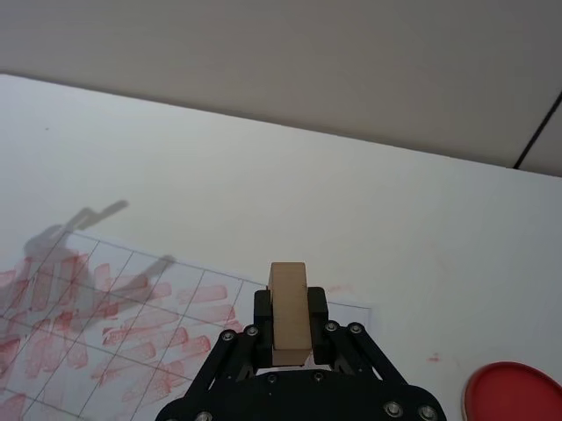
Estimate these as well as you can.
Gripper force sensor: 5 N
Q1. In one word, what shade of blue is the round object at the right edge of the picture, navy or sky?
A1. Red.

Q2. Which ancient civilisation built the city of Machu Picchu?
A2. Machu Picchu was built by the Inca civilisation in the fifteenth century.

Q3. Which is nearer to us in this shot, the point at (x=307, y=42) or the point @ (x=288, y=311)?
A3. The point @ (x=288, y=311) is the nearer one.

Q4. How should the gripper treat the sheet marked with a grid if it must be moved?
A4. It should be slid or lifted gently by an edge so that it does not crease or tear.

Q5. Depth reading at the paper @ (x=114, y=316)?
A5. I'd say 10.3in.

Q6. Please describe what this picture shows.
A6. A black gripper holds a tan rectangular block above a white surface, on which lie a grid-lined sheet with reddish marks and a round red object.

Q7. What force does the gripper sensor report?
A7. The gripper force sensor reports 5 N.

